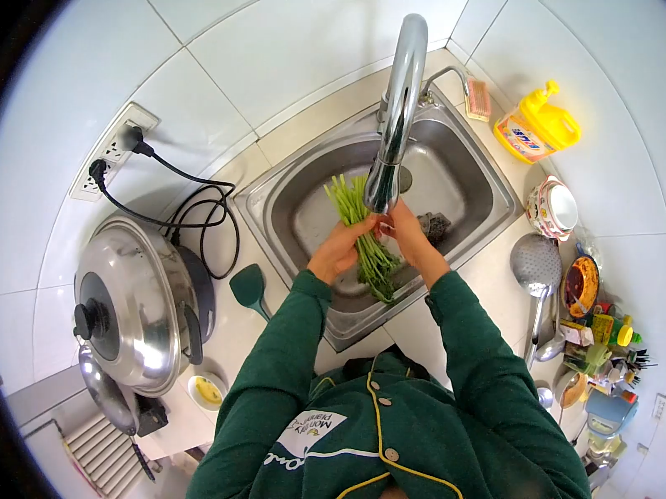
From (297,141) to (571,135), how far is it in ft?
1.965

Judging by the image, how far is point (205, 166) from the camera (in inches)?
19.89

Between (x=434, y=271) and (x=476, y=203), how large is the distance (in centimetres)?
36.8

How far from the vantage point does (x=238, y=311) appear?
0.655 m

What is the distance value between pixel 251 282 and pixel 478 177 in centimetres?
59.4

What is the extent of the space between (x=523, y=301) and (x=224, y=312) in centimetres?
76.0

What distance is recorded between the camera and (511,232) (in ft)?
1.669

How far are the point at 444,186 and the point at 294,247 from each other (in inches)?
18.04

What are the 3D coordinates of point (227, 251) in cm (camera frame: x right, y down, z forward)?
(-23.9, 0.3, 54.6)

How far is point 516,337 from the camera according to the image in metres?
0.513

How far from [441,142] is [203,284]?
683 mm

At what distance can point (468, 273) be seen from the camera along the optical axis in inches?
20.61

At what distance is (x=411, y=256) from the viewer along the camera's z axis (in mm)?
384

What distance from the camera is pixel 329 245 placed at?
0.405 metres

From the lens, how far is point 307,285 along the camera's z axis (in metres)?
0.377

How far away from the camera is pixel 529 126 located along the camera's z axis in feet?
1.220

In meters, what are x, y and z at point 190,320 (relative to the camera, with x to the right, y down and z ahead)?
(-0.221, 0.105, 0.336)

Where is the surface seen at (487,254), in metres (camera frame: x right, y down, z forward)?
(0.356, 0.011, 0.516)
